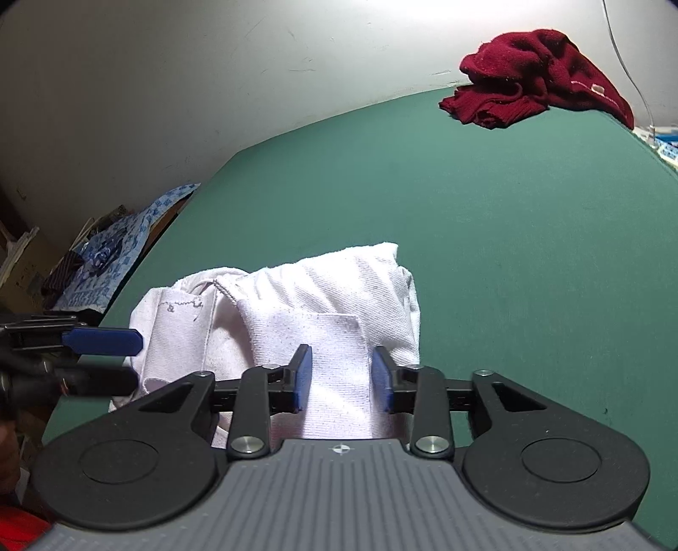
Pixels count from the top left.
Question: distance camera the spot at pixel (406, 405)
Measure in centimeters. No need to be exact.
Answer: Estimated at 9 cm.

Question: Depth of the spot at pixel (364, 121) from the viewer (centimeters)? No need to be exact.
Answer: It's 54 cm away.

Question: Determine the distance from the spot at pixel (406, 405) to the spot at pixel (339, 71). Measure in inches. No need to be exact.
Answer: Roughly 27 in in a straight line.

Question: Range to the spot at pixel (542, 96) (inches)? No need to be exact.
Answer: Maybe 13 in.

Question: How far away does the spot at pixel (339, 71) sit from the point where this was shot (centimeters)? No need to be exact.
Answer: Approximately 58 cm.

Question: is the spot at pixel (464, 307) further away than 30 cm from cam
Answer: no

